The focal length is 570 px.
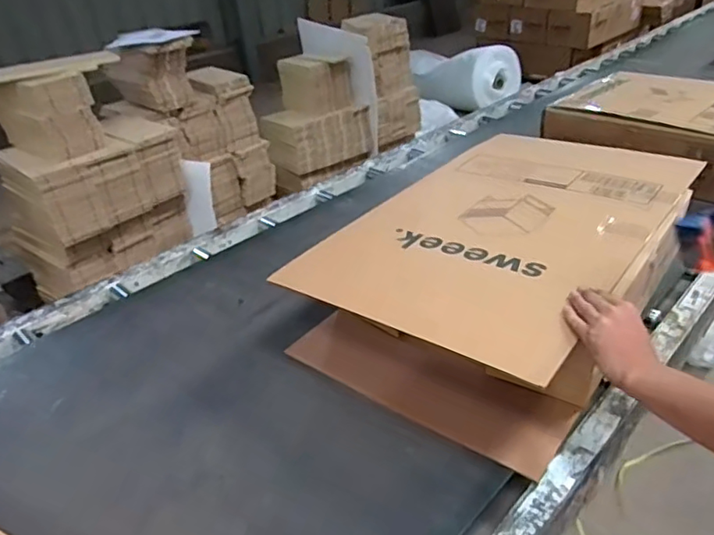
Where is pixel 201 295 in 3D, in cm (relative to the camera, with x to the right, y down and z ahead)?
(-31.0, 5.6, 115.2)

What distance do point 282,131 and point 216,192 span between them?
445mm

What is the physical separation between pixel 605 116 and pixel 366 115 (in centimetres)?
161.8

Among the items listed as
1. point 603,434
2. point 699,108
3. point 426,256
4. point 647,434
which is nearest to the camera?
point 603,434

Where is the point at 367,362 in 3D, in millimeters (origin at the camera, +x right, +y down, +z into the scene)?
(18, 159, 951)

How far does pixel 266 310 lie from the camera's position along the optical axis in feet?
3.612

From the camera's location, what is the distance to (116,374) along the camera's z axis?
985 millimetres

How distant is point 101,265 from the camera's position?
2024 millimetres

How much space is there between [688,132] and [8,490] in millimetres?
1468

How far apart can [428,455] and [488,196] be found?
50.1cm

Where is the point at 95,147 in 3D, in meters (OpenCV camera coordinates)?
(-0.834, -0.383, 1.852)

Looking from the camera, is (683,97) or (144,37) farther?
(144,37)

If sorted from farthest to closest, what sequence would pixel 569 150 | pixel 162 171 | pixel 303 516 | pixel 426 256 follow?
pixel 162 171 > pixel 569 150 > pixel 426 256 > pixel 303 516

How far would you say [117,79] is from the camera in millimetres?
2179

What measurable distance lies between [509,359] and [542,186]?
480 mm

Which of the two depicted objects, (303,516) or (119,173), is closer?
(303,516)

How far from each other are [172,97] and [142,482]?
1.773 meters

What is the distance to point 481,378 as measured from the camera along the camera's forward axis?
0.892 meters

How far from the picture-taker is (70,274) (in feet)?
6.482

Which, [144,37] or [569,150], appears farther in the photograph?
[144,37]

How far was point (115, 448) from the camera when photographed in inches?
33.33

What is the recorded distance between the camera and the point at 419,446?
2.664 ft

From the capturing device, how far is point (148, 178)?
2008 millimetres
